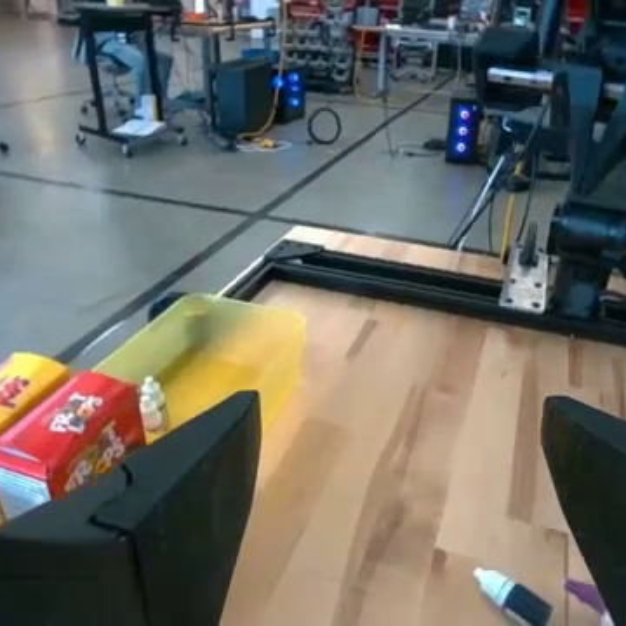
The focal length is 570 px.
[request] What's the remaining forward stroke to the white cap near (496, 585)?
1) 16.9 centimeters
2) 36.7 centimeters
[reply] 1
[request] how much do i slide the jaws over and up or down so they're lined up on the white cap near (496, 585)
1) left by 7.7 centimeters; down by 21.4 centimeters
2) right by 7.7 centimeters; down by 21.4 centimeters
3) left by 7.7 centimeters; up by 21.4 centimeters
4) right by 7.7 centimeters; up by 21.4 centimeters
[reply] 2
